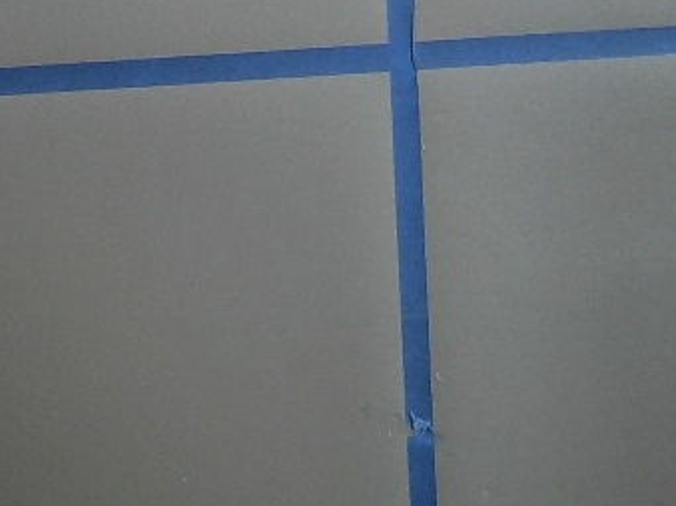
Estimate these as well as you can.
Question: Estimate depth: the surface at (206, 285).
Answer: 13.0 in

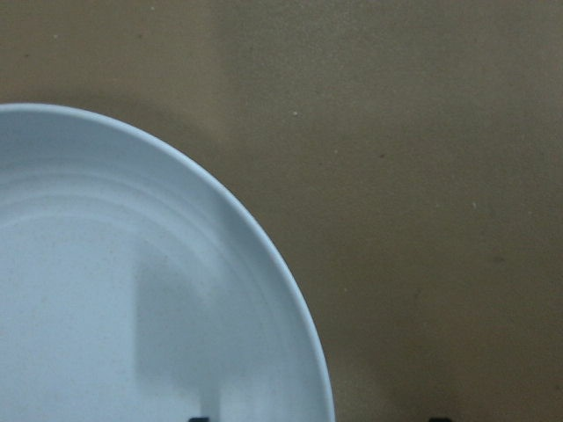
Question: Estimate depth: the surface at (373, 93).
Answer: 6.3 in

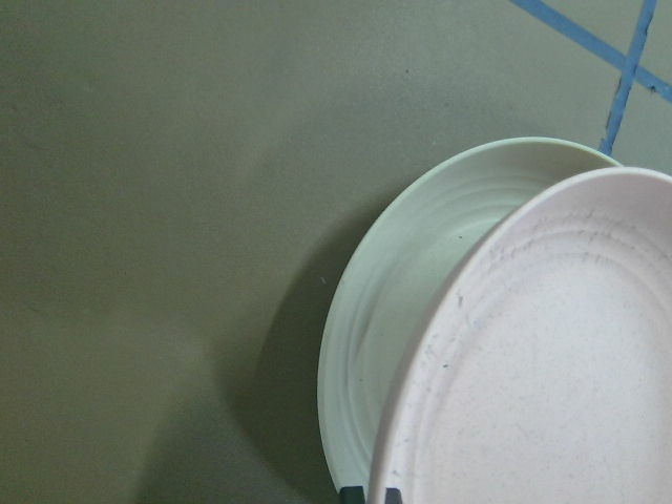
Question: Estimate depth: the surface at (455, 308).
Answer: 7.0 in

